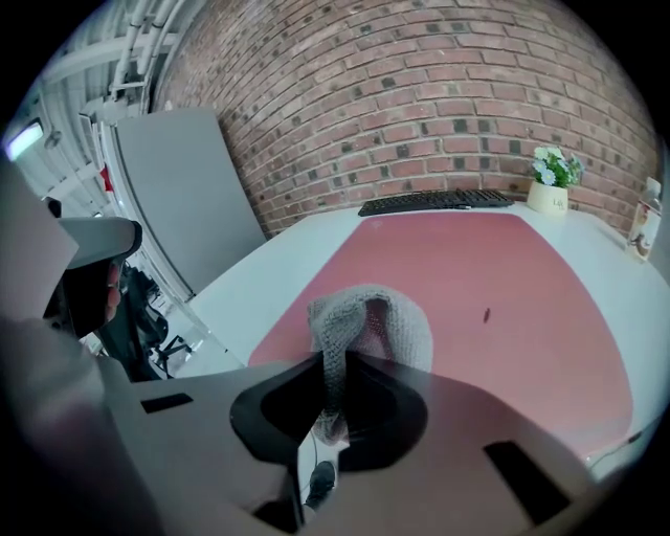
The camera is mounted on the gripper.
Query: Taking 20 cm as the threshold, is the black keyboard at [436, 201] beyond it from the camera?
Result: Yes
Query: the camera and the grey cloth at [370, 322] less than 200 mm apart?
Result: Yes
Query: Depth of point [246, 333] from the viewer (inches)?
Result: Approx. 7.8 in
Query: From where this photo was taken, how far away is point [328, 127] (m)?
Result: Approx. 0.452 m
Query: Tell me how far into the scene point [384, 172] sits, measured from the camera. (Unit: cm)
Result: Approx. 48.3 cm
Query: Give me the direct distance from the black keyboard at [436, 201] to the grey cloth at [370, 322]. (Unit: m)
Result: Approx. 0.420 m
